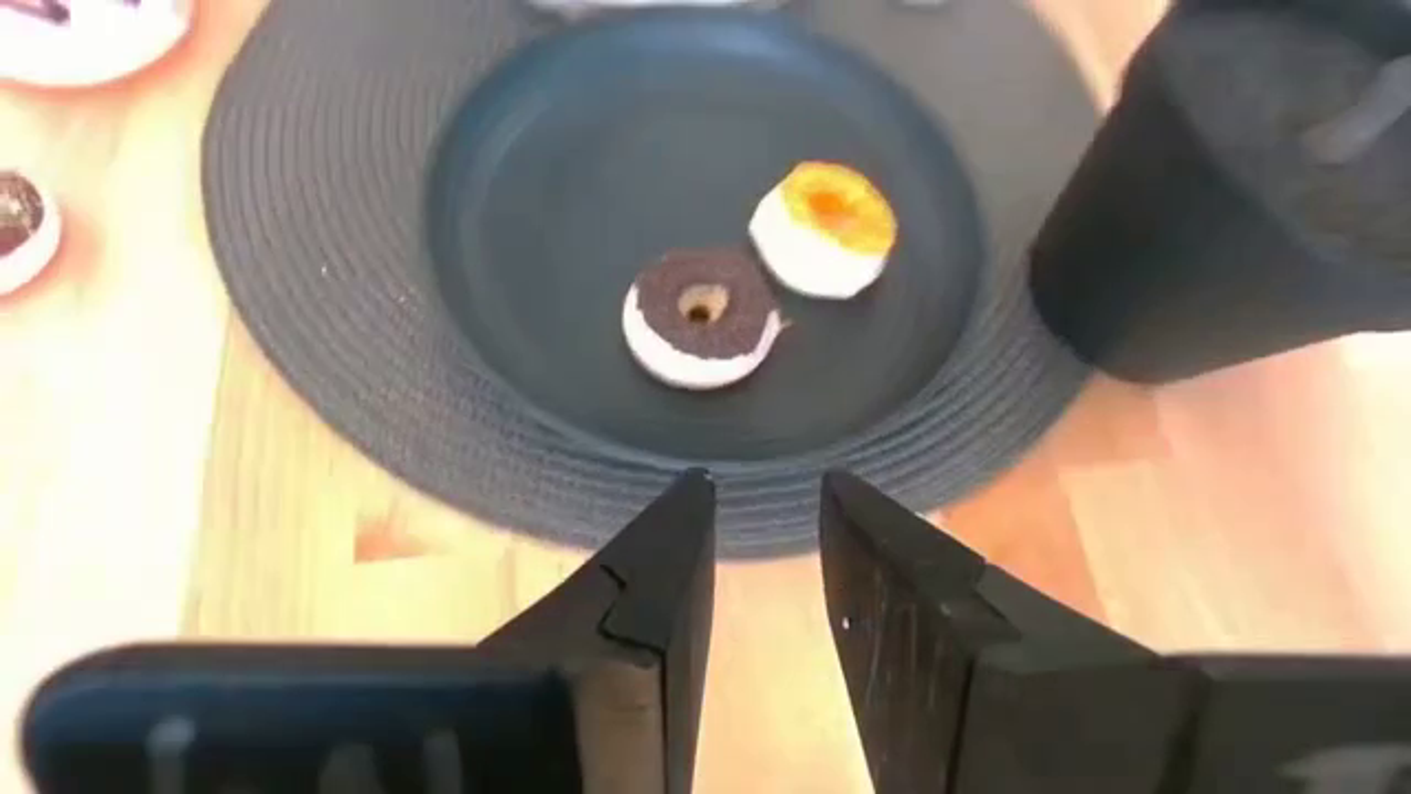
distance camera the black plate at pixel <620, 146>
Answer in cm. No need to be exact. 28 cm.
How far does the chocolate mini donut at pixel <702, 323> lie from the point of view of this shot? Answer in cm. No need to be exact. 24 cm.
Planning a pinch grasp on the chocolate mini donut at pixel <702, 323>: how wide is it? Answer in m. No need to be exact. 0.05 m.
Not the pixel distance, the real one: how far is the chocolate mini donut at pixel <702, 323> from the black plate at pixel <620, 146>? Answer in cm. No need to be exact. 9 cm.
